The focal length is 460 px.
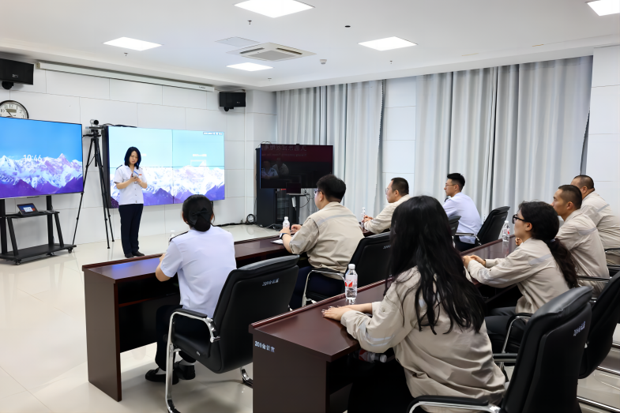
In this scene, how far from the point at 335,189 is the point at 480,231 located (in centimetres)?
212

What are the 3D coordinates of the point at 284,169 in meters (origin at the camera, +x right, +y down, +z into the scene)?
(-0.46, -0.67, 8.38)

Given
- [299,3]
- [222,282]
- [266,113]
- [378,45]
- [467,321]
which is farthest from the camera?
[266,113]

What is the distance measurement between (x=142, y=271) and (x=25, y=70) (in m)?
4.94

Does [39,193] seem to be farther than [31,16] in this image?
Yes

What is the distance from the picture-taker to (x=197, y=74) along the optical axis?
7918 millimetres

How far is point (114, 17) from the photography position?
4.82 m

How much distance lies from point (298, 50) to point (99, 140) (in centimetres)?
350

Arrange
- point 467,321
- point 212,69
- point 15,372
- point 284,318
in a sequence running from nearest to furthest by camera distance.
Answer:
point 467,321, point 284,318, point 15,372, point 212,69

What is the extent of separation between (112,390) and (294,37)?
4.25 m

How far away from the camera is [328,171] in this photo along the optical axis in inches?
334

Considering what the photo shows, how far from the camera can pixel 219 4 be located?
436cm

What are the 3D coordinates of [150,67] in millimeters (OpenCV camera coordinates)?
(-2497, -2176, 7262)

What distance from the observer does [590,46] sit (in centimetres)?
545

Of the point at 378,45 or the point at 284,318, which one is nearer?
the point at 284,318

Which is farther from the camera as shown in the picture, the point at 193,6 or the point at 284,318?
the point at 193,6

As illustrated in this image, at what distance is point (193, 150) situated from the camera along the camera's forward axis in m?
8.32

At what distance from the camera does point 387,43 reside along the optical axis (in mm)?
5770

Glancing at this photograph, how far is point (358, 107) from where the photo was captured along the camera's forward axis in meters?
8.22

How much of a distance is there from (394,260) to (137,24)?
15.0ft

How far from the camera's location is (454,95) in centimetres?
702

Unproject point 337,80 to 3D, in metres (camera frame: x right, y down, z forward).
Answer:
(0.47, -2.16, 7.94)

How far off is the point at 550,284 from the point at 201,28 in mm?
4399
